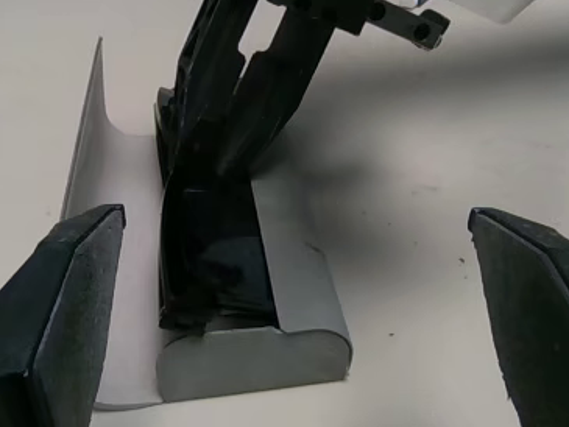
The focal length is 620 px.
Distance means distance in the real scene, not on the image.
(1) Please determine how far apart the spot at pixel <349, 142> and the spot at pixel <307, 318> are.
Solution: As the crow flies, the spot at pixel <349, 142> to the spot at pixel <307, 318> is 12.7 cm.
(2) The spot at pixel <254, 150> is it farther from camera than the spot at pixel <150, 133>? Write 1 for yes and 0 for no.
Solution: 0
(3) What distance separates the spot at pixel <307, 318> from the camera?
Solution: The depth of the spot at pixel <307, 318> is 18.2 cm.
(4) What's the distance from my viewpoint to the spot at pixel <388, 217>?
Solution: From the lens, the spot at pixel <388, 217> is about 24.8 cm away.
